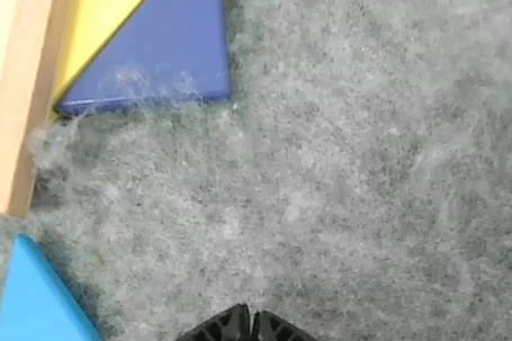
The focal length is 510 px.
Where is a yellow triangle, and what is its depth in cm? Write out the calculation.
Pixel: (100, 10)
Edge pixels: (69, 3), (110, 37)
Apparent size = √((110 - 69)² + (37 - 3)²) = 53 px
Physical size ≈ 1.5 cm
Depth = focal length × physical size / apparent size = 510 × 1.5 / 53 = 14.4 cm
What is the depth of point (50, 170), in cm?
14.1
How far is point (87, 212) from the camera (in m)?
0.140
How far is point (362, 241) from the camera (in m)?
0.142
